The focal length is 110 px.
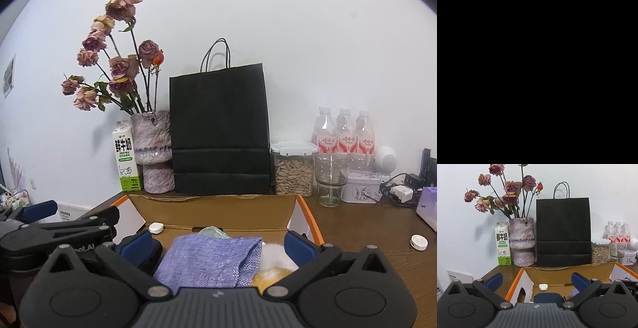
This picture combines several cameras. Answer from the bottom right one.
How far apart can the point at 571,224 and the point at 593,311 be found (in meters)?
0.456

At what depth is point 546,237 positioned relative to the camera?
496mm

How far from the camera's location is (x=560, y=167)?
0.510m

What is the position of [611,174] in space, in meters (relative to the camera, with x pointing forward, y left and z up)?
(0.454, -0.478, 0.460)

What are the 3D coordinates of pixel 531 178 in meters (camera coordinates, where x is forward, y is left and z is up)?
(0.394, 0.026, 0.287)

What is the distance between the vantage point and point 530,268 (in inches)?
13.27

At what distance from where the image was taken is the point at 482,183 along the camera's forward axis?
0.410 metres

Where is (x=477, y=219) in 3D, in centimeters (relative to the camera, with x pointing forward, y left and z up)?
(66.3, 42.0, 19.0)

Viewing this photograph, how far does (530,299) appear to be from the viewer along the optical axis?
26.7cm

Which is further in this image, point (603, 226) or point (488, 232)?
point (488, 232)

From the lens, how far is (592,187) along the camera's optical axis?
50.4 centimetres

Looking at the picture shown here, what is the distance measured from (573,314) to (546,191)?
615 mm

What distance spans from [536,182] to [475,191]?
34.9cm

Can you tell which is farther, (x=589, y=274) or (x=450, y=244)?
(x=450, y=244)

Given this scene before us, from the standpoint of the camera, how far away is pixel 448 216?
27.97 inches

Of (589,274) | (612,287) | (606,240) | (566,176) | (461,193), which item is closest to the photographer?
(612,287)

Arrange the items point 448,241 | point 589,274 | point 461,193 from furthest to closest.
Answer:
1. point 448,241
2. point 461,193
3. point 589,274

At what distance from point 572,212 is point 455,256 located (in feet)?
3.247

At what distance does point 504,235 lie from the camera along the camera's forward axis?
1.790 ft

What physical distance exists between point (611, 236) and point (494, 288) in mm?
592

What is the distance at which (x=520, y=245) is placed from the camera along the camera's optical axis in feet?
1.654

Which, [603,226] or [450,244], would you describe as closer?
[603,226]

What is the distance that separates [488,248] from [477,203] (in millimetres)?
366
